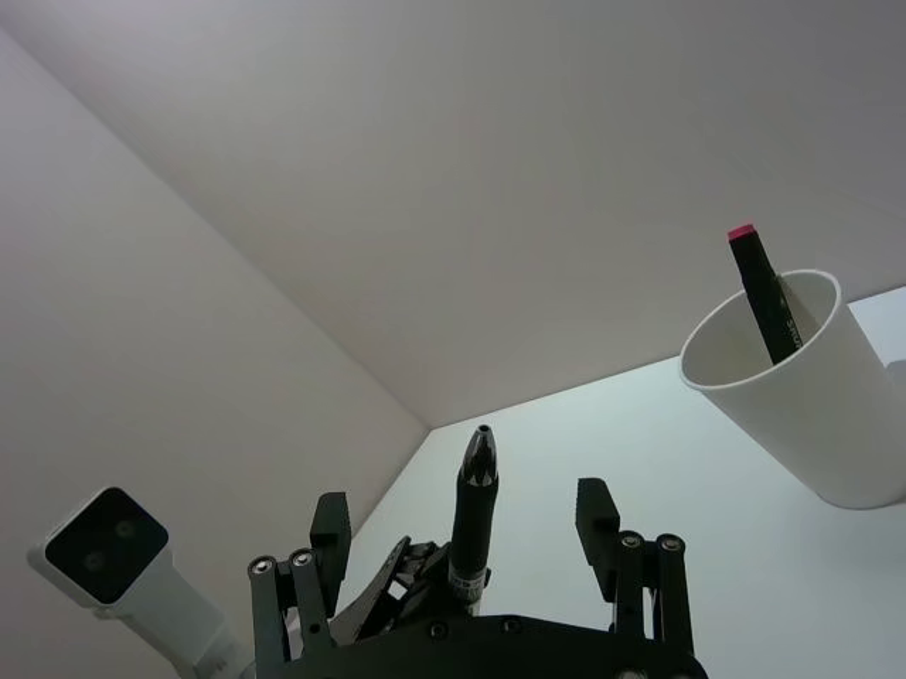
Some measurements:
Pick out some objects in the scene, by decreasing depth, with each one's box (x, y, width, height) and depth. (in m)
black marker: [728, 225, 75, 140], 0.303 m
white cup: [680, 270, 226, 239], 0.264 m

